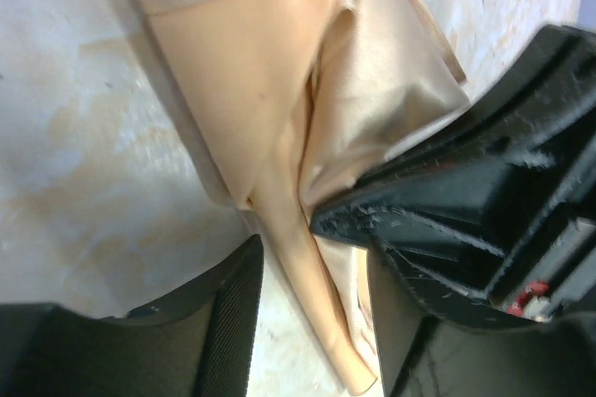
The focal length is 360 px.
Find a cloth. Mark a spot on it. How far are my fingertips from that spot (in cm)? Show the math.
Where the fingertips would meet: pixel (315, 244), depth ≈ 14.9 cm
Cloth: pixel (315, 77), depth ≈ 14.1 cm
Ahead = object depth - fingertip depth = 14.1 - 14.9 = -0.8 cm
Right of the fingertips ≈ 0.0 cm
Down from the fingertips ≈ -6.7 cm
Distance = √(ahead² + right² + down²) = √((-0.8)² + 0.0² + (-6.7)²) = 6.7 cm
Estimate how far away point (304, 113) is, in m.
0.146
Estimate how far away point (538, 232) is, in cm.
13.0
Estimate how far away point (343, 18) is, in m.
0.131
